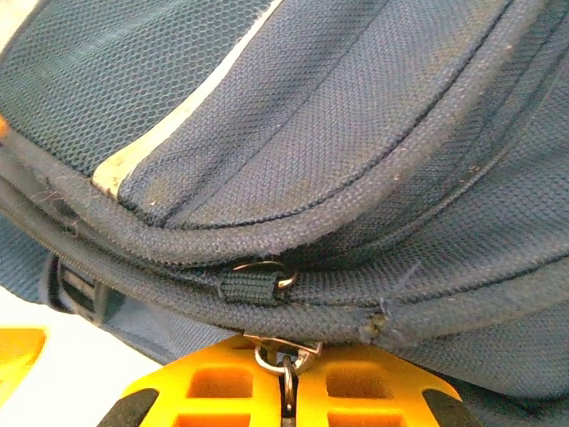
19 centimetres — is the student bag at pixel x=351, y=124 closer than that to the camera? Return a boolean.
true
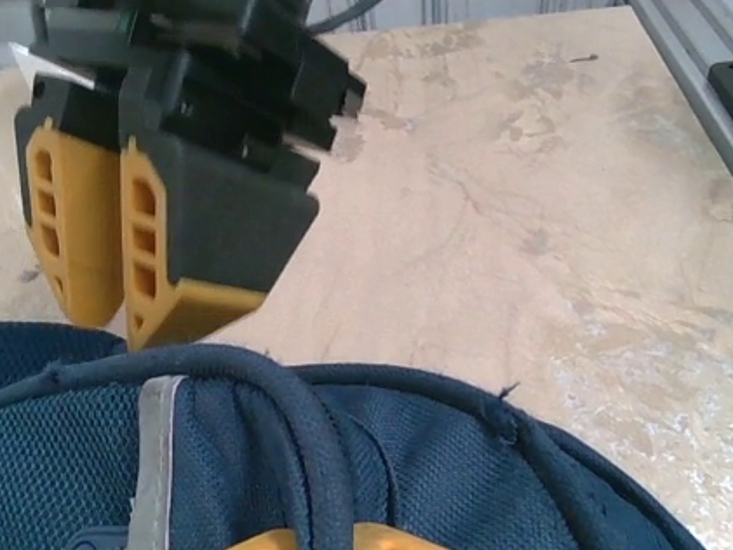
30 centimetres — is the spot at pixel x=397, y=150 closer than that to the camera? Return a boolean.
false
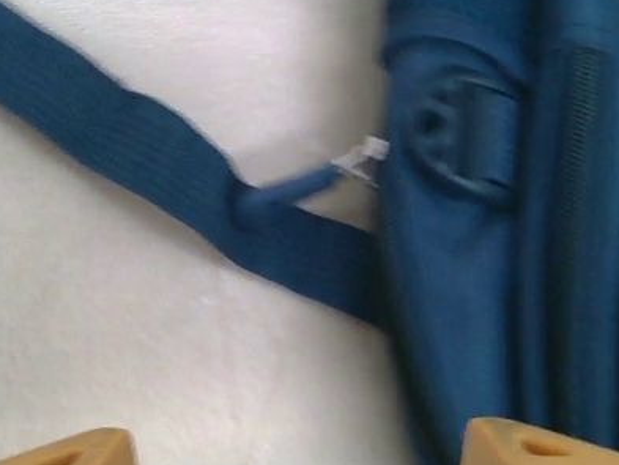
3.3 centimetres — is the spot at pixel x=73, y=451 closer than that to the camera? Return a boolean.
false
